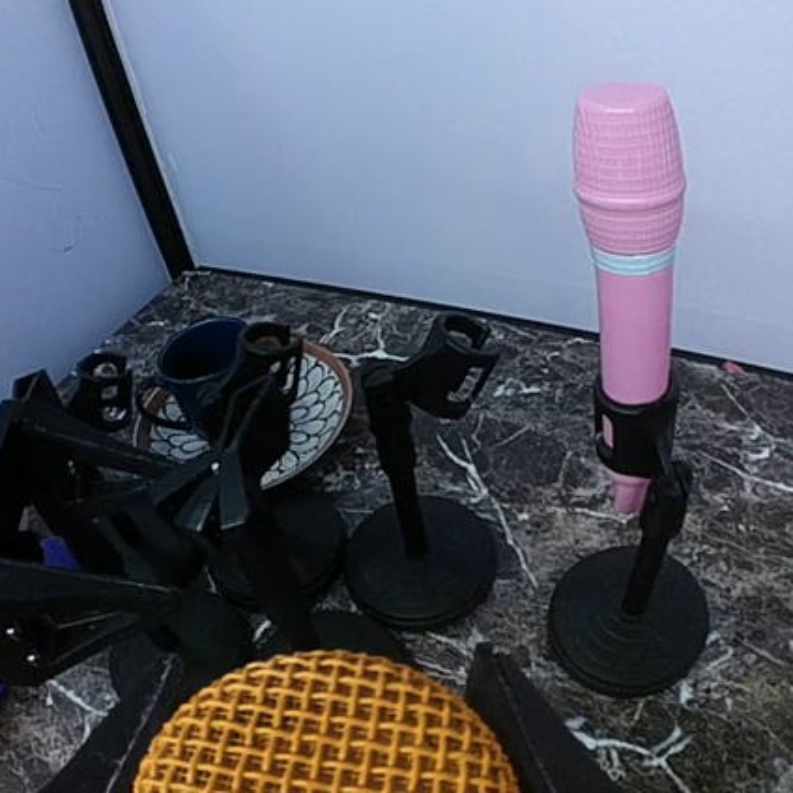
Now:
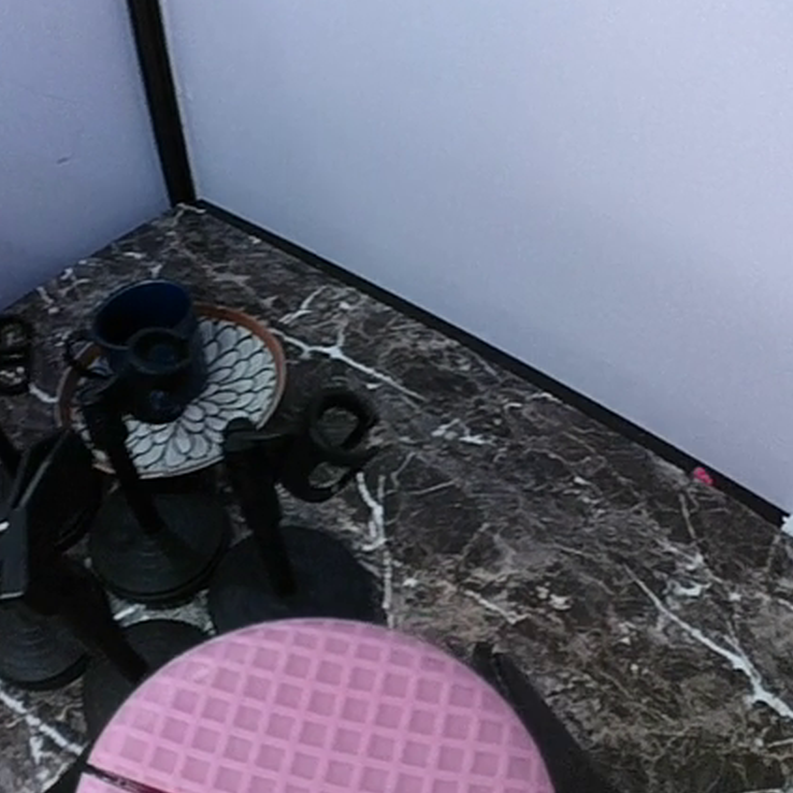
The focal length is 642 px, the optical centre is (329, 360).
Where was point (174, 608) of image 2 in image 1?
[315, 603]
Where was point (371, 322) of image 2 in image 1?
[402, 323]
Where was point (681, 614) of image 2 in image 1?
[761, 474]
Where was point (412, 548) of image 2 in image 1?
[514, 489]
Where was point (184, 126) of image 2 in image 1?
[172, 198]
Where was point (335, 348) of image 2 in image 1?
[379, 351]
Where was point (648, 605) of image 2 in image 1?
[731, 475]
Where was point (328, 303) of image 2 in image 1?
[357, 318]
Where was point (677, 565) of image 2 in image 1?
[742, 438]
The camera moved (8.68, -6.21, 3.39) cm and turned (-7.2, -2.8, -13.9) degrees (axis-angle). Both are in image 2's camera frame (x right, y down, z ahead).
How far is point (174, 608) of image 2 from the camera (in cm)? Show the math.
In image 1: (315, 603)
Lens distortion: too large to triangulate
Depth ≈ 43.0 cm
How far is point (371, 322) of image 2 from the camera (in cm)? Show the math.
In image 1: (402, 323)
Lens distortion: small
With the camera's turn undone = (402, 323) rotated by (7.2, 2.8, 13.9) degrees = (452, 264)
Disparity in x = 452 - 371 = 81 px
Pixels from centre = 452 - 329 = 123 px
Depth = (focal length × move right - pixels from centre × move ahead) / disparity = (642 × 8.68 - 123 × 3.39) / 81 = (5572.56 - 416.97) / 81 = 5155.59 / 81 = 63.6 cm
